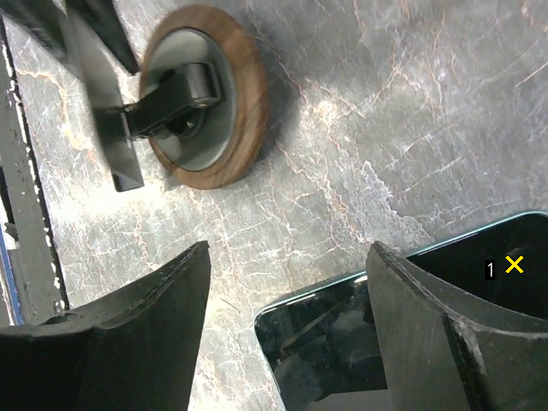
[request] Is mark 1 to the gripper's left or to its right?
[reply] right
